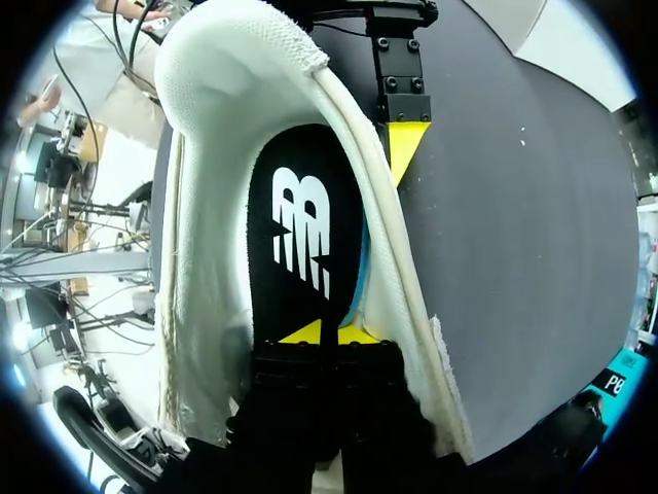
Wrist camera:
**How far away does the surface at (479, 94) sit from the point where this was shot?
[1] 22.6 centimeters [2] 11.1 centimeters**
2

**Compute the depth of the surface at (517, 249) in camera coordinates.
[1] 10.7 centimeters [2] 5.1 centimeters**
1

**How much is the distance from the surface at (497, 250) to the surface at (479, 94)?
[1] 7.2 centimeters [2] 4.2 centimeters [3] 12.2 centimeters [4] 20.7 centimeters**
3

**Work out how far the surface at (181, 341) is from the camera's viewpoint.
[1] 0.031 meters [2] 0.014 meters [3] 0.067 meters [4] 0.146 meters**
3

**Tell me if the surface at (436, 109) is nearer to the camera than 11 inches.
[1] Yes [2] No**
1

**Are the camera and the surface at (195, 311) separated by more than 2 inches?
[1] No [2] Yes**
2

